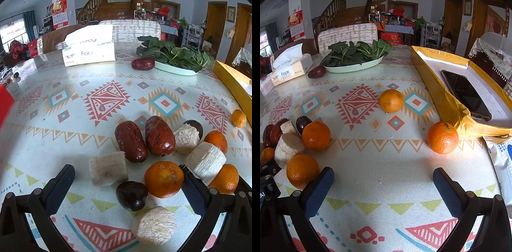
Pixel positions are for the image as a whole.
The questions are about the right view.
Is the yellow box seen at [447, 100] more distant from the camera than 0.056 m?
Yes
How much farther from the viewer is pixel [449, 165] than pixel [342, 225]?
About 0.042 m
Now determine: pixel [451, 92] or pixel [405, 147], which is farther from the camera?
Pixel [451, 92]
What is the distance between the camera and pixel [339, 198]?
About 0.094 m
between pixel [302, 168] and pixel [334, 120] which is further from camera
Pixel [334, 120]
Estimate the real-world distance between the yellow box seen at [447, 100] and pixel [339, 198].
About 0.166 m
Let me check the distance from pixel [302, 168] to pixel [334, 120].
About 0.090 m
